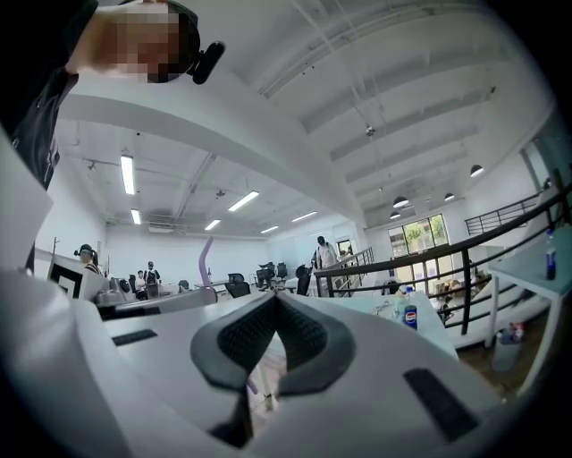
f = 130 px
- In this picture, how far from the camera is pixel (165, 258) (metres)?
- Maybe 4.726 m.
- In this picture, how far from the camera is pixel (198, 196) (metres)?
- Maybe 4.277 m.
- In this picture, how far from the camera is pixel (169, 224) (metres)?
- Maybe 4.626 m.
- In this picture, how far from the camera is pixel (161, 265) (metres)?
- Maybe 4.530 m.
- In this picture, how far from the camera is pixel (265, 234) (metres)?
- Maybe 7.372 m.
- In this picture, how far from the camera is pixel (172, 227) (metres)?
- Maybe 4.770 m.
